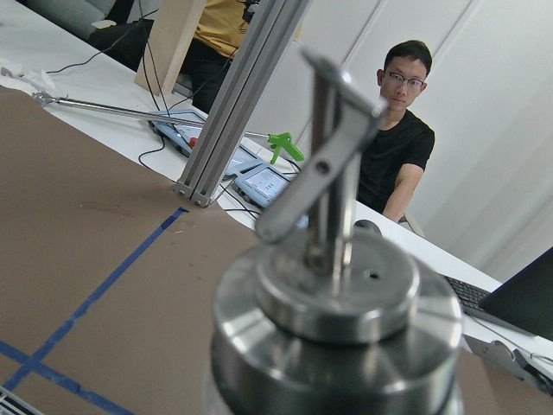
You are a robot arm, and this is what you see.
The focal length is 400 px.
> Depth of the spot at column 46, row 269 from the viewer?
The camera is 45 centimeters from the spot at column 46, row 269.
> Depth of the spot at column 525, row 361 from the viewer?
The camera is 93 centimeters from the spot at column 525, row 361.
> Depth of the spot at column 17, row 176 from the viewer?
The camera is 55 centimeters from the spot at column 17, row 176.
